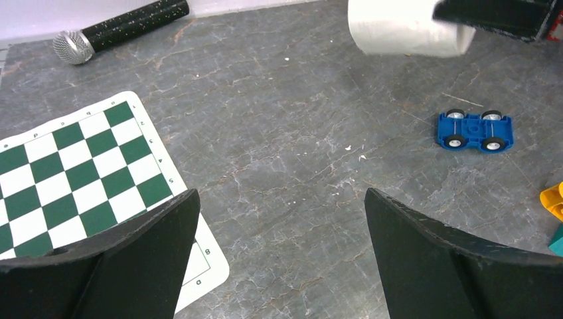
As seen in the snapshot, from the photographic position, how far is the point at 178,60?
1.637ft

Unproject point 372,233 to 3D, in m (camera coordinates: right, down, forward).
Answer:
(0.042, 0.035, 0.138)

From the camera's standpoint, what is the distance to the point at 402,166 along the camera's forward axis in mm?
419

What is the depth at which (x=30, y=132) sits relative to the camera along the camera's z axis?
41.5 centimetres

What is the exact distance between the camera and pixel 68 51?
44.8 centimetres

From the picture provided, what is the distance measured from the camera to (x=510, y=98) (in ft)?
1.62

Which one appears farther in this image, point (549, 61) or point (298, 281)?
point (549, 61)

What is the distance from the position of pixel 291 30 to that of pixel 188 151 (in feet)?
1.02

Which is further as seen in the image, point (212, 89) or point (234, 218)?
point (212, 89)

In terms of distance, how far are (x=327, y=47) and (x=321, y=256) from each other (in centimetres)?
37.4

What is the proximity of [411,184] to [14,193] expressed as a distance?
534mm

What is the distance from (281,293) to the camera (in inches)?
13.09

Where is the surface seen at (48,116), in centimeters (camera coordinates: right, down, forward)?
(-36.0, -6.7, 43.2)

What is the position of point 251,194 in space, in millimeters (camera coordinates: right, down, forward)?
(-47, 45, 388)

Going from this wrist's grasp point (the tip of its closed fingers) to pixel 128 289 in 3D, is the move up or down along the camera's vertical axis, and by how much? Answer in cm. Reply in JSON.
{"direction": "down", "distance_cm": 1.8}

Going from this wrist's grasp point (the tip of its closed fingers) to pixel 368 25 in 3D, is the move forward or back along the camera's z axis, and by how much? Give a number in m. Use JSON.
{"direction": "forward", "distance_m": 0.139}

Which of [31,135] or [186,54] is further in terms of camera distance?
[186,54]

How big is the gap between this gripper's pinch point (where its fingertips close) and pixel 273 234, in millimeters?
228

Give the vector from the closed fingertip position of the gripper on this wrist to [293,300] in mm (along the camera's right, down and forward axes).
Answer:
(11, 142, 181)

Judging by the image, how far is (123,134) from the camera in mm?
421

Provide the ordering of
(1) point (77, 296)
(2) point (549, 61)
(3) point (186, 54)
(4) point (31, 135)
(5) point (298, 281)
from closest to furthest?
1. (1) point (77, 296)
2. (5) point (298, 281)
3. (4) point (31, 135)
4. (3) point (186, 54)
5. (2) point (549, 61)

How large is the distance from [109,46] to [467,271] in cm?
60.0

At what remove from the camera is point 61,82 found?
0.47 meters

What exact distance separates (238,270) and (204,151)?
173 millimetres

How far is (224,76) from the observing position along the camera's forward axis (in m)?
0.49

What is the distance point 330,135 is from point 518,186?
0.920 ft

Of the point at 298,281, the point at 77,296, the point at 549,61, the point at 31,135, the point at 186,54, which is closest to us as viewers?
the point at 77,296
